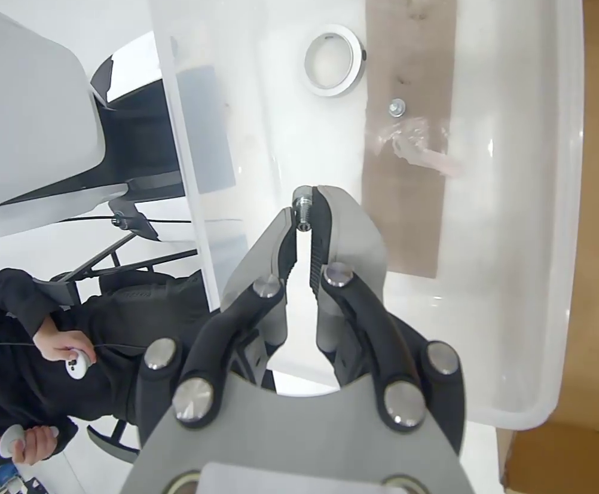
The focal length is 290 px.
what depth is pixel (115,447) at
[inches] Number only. 37.1
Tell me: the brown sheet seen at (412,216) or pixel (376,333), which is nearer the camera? pixel (376,333)
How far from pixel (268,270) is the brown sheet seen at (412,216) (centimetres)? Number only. 16.4
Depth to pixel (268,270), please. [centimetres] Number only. 9.8
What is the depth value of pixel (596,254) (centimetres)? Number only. 18.0
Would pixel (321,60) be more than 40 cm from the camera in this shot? No
